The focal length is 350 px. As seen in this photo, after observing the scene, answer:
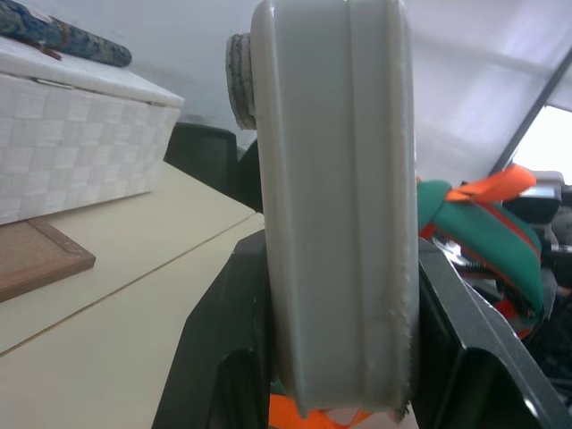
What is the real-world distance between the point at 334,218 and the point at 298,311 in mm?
18

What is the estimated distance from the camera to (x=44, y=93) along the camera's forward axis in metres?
0.35

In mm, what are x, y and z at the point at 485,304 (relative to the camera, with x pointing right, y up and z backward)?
(35, -15, -61)

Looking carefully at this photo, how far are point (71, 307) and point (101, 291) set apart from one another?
3.6 cm

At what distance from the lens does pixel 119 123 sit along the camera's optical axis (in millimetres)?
459

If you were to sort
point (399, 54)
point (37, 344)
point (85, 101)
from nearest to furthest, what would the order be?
1. point (399, 54)
2. point (37, 344)
3. point (85, 101)

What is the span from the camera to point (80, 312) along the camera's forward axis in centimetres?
32.8

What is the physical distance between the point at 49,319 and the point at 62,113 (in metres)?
0.22

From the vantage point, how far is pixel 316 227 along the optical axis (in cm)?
6.2

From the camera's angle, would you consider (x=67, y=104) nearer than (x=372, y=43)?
No

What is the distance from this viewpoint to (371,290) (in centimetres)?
6.2

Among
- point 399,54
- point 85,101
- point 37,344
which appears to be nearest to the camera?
point 399,54

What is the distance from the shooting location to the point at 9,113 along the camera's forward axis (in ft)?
1.09

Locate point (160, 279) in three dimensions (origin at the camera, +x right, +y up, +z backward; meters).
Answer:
(-0.148, -0.075, -0.414)

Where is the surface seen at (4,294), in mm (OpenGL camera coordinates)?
(-242, -68, -299)

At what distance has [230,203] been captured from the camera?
0.70m

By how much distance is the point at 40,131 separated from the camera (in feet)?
1.21

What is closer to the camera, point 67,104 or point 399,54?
point 399,54

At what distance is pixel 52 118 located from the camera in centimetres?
37.1

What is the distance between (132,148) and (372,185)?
1.688 ft

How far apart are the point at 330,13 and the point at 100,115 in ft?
1.45

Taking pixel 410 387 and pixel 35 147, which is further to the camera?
pixel 35 147

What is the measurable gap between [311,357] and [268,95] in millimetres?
47
